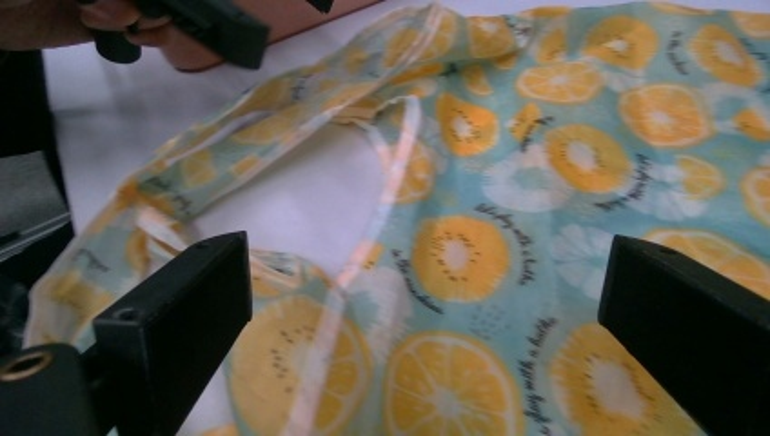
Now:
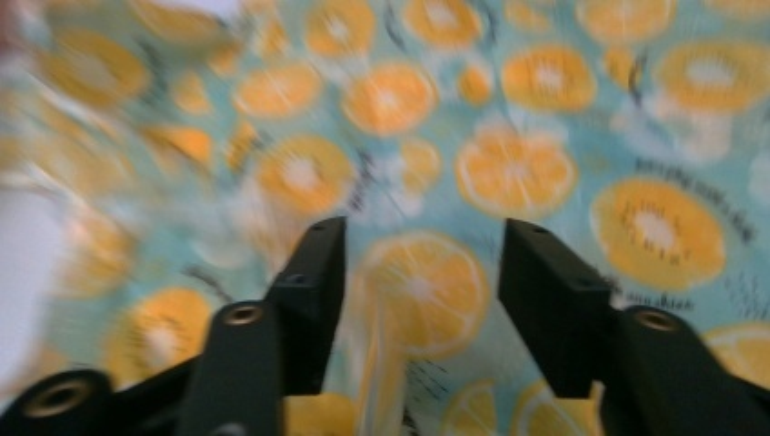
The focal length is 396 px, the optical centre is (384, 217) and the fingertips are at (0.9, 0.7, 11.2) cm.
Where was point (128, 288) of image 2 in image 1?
[432, 205]
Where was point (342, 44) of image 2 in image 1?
[623, 59]
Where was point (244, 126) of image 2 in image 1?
[528, 106]
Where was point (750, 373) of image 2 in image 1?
out of view
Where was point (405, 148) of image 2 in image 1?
[680, 159]
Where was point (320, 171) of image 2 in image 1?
[600, 159]
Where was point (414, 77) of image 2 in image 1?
[692, 103]
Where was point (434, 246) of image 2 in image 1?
[718, 245]
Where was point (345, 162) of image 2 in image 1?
[623, 157]
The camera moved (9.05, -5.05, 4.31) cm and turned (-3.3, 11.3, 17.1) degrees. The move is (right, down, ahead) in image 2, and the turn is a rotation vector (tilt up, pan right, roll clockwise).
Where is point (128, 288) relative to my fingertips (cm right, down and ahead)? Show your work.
In image 1: (432, 205)
Lens distortion: small
With the camera's turn undone = (432, 205) rotated by (3.3, -11.3, -17.1) degrees = (346, 180)
Disparity in x = 346 - 128 = 218 px
Pixels from centre = 346 - 384 = -38 px
Depth = (focal length × move right - pixels from centre × move ahead) / disparity = (396 × 9.05 - (-38) × 4.31) / 218 = (3583.8 - (-163.78)) / 218 = 3747.58 / 218 = 17.2 cm
Right of the camera = (x - centre x) × depth / focal length = (128 - 384) × 17.2 / 396 = -11.1 cm
Down from the camera = (y - centre y) × depth / focal length = (288 - 217) × 17.2 / 396 = 3.1 cm
Offset = (right, down, depth) - fingertips = (-11.1, 3.1, 17.2) - (0.9, 0.7, 11.2) = (-12.0, 2.4, 6.0) cm
Would closing now pinch that exact spot? no
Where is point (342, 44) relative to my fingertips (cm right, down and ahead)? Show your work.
In image 1: (623, 59)
Lens distortion: small
With the camera's turn undone = (623, 59) rotated by (3.3, -11.3, -17.1) degrees = (478, -3)
Disparity in x = 478 - 342 = 136 px
Pixels from centre = 478 - 384 = 94 px
Depth = (focal length × move right - pixels from centre × move ahead) / disparity = (396 × 9.05 - 94 × 4.31) / 136 = (3583.8 - 405.14) / 136 = 3178.66 / 136 = 23.4 cm
Right of the camera = (x - centre x) × depth / focal length = (342 - 384) × 23.4 / 396 = -2.5 cm
Down from the camera = (y - centre y) × depth / focal length = (44 - 217) × 23.4 / 396 = -10.2 cm
Offset = (right, down, depth) - fingertips = (-2.5, -10.2, 23.4) - (0.9, 0.7, 11.2) = (-3.4, -10.9, 12.2) cm
Would closing now pinch that exact spot? no
